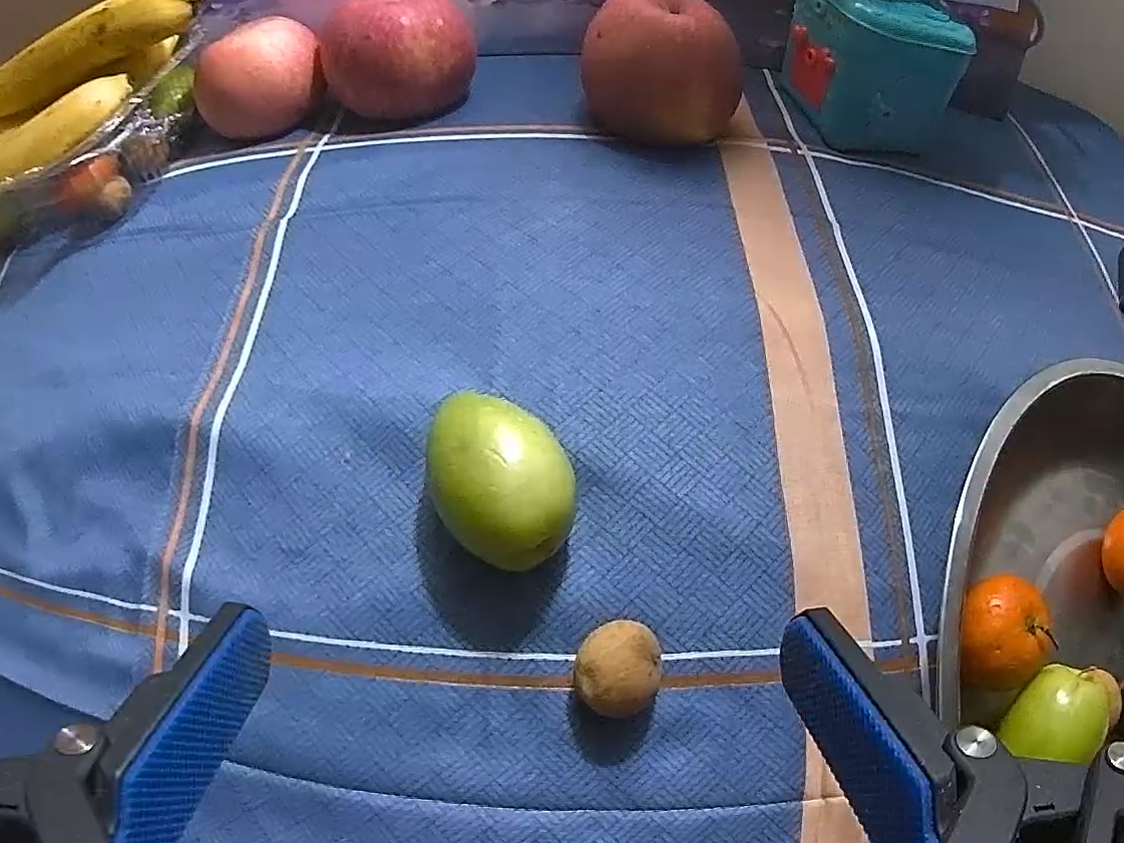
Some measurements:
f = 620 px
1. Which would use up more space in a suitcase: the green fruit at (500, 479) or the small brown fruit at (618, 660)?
The green fruit.
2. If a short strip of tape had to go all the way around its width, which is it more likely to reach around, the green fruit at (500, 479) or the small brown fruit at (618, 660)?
The small brown fruit.
